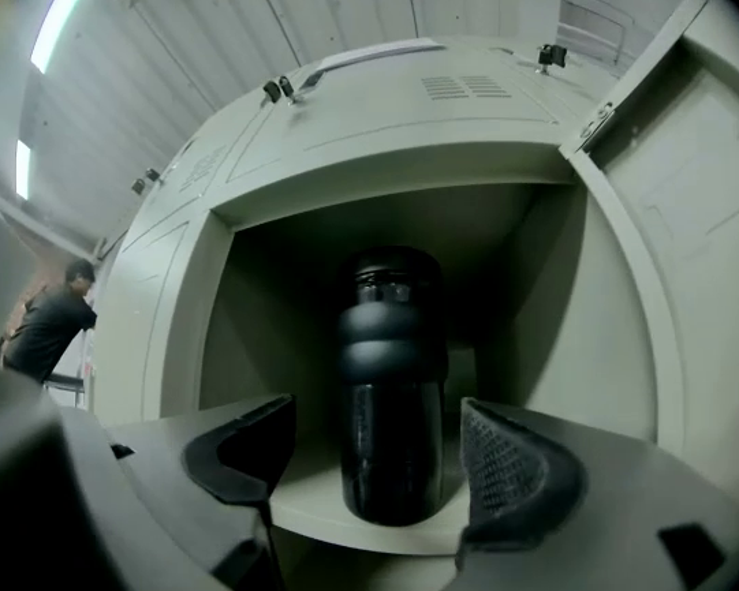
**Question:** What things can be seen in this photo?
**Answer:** Lockers, a black bottle, gripper jaws, a person, ceiling lights

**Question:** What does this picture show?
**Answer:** A two-jawed gripper is positioned in front of an open pale locker compartment holding a black bottle, with a person in the background at the left.

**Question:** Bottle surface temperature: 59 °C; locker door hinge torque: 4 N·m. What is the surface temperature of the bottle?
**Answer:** 59 °C

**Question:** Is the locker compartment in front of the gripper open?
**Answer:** Yes, the compartment in front of the gripper is open.

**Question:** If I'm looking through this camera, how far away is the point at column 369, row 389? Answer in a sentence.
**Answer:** I'd say 12.9 cm.

